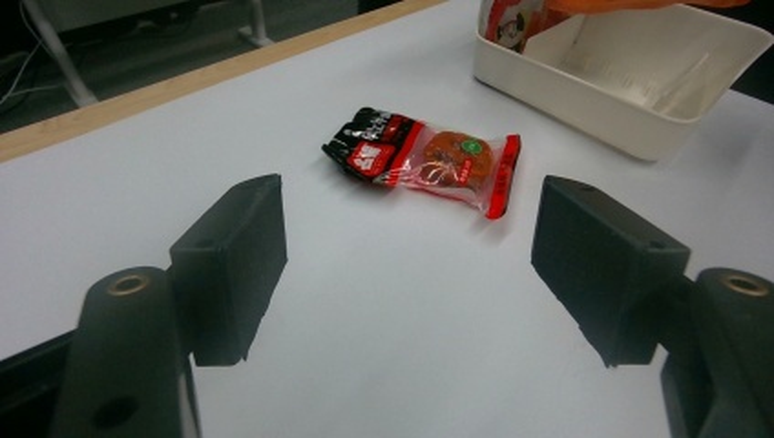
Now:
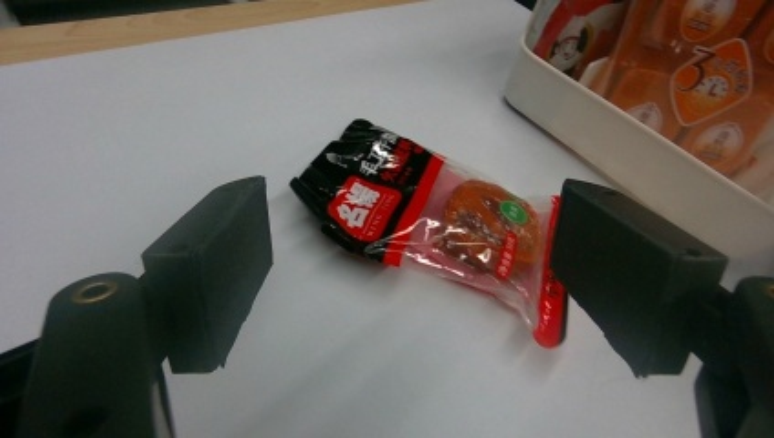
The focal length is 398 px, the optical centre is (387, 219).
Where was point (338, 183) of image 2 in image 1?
[353, 146]
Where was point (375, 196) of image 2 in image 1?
[377, 150]
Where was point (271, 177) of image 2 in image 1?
[310, 151]
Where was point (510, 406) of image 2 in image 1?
[473, 258]
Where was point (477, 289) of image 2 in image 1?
[451, 197]
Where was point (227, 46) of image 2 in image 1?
[269, 75]
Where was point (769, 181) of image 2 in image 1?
[692, 101]
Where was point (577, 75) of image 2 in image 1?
[522, 48]
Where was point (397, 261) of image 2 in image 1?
[394, 185]
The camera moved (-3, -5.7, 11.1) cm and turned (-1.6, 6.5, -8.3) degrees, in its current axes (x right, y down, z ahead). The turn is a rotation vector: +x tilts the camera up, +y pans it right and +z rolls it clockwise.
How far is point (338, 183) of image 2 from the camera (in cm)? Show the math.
In image 1: (353, 146)
Lens distortion: small
With the camera's turn undone = (353, 146) rotated by (1.6, -6.5, 8.3) degrees = (319, 126)
Disparity in y = 126 - 183 = -57 px
Pixels from centre = 126 - 219 = -93 px
Depth = (focal length · move down - pixels from centre · move ahead) / disparity = (398 · (-5.7) - (-93) · 11.1) / (-57) = (-2268.6 - (-1032.3)) / (-57) = -1236.3 / (-57) = 21.7 cm
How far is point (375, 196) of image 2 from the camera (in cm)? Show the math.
In image 1: (377, 150)
Lens distortion: small
With the camera's turn undone = (377, 150) rotated by (1.6, -6.5, 8.3) degrees = (343, 134)
Disparity in y = 134 - 196 = -62 px
Pixels from centre = 134 - 219 = -85 px
Depth = (focal length · move down - pixels from centre · move ahead) / disparity = (398 · (-5.7) - (-85) · 11.1) / (-62) = (-2268.6 - (-943.5)) / (-62) = -1325.1 / (-62) = 21.4 cm
